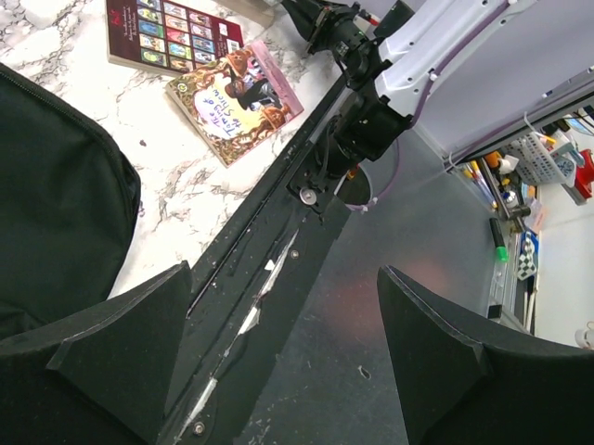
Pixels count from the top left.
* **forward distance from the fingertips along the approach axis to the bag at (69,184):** 151 millimeters.
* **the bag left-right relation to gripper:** Left.
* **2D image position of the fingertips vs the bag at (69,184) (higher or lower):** Lower.
